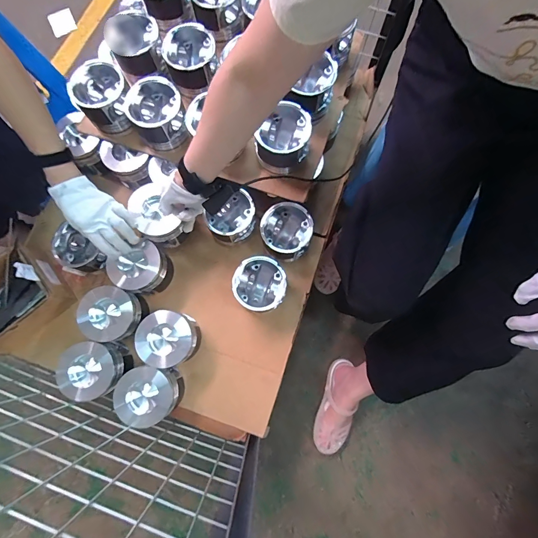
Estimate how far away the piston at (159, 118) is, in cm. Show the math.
Opposite edges: (138, 81), (179, 146)
Real span: about 16.5 cm
Apparent span = sqrt((179 - 138)^2 + (146 - 81)^2) = 77 px
Focal length: about 320 px
Depth = focal length * real span / apparent span = 320 * 16.5 / 77 = 68.6 cm
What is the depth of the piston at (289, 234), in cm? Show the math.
Opposite edges: (286, 201), (286, 261)
Real span: about 13.7 cm
Apparent span = 261 - 201 = 60 px
Depth = focal length * real span / apparent span = 320 * 13.7 / 60 = 73.1 cm
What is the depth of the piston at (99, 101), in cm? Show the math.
Opposite edges: (99, 59), (99, 130)
Real span: about 15.5 cm
Apparent span = 130 - 59 = 71 px
Depth = focal length * real span / apparent span = 320 * 15.5 / 71 = 69.9 cm
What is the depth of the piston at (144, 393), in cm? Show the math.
Opposite edges: (112, 396), (182, 396)
Real span: about 14.5 cm
Apparent span = 182 - 112 = 70 px
Depth = focal length * real span / apparent span = 320 * 14.5 / 70 = 66.3 cm
